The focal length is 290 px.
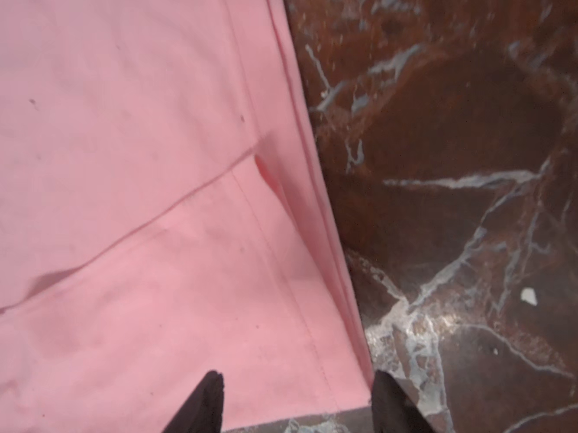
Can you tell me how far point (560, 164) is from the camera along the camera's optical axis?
0.11 meters

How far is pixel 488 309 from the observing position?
12.3 centimetres

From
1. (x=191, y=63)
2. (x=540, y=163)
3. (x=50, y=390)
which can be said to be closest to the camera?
(x=540, y=163)

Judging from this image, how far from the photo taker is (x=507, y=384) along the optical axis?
12.5 cm

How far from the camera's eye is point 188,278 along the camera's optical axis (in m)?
0.15

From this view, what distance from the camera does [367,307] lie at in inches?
5.26

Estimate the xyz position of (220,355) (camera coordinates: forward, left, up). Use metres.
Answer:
(0.150, 0.035, -0.067)

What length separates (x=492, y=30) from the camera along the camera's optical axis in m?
0.11

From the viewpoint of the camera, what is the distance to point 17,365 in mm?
175

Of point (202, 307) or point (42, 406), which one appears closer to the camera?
point (202, 307)

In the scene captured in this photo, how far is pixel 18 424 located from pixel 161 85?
0.695ft

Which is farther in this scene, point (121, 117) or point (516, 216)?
point (121, 117)

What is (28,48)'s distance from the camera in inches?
5.91

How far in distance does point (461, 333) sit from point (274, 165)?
10.8 centimetres

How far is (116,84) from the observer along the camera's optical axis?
14.2 centimetres

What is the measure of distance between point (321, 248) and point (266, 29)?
0.307 feet

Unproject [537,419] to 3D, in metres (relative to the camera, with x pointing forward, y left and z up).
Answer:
(0.124, -0.108, -0.082)

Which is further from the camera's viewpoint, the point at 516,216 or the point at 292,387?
the point at 292,387

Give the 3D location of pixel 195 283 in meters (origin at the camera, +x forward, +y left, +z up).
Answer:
(0.147, 0.047, -0.031)

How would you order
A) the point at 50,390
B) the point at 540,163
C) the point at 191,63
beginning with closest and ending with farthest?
the point at 540,163 → the point at 191,63 → the point at 50,390

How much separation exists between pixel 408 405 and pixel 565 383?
9.8 centimetres

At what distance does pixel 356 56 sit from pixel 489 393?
0.488 ft

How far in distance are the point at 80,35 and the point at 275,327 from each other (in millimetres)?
162
